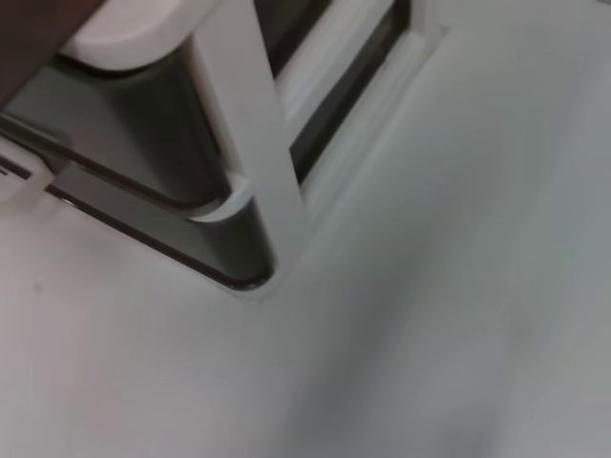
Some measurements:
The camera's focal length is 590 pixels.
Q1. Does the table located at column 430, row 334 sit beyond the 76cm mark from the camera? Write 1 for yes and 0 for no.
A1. 0

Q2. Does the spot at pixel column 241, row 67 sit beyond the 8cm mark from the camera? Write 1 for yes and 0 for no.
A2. 1

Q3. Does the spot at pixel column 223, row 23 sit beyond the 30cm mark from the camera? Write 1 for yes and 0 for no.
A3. 0

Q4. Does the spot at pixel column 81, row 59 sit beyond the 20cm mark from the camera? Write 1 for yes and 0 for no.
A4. 0

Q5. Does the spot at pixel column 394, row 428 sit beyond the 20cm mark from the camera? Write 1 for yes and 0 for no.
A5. 1

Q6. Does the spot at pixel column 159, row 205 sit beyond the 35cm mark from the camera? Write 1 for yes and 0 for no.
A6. 0

